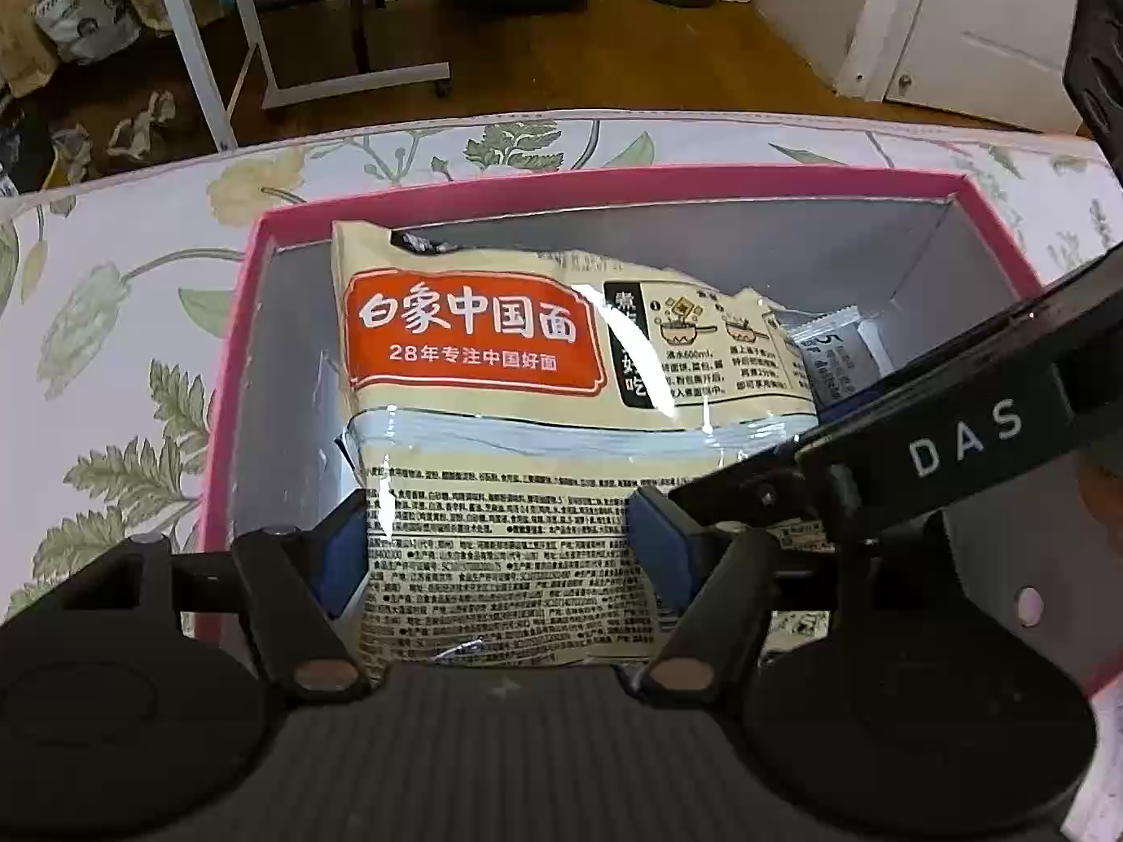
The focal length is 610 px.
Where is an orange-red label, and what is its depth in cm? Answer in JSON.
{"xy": [436, 330], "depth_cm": 15.0}
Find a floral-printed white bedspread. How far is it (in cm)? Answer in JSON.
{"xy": [28, 352], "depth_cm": 29.8}
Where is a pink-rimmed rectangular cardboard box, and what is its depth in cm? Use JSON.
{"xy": [910, 245], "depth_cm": 22.7}
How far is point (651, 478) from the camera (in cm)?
14.5
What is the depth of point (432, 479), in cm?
13.2
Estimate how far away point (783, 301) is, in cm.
25.7
